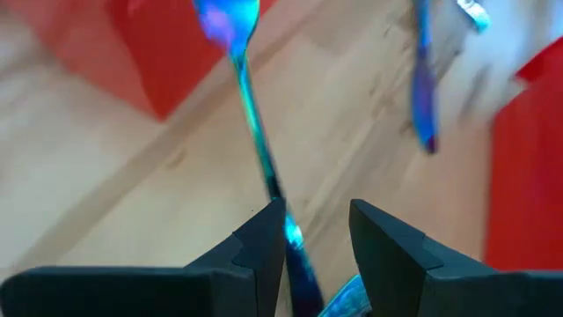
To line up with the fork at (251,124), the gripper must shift left.
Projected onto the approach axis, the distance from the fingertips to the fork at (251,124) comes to 4 in.
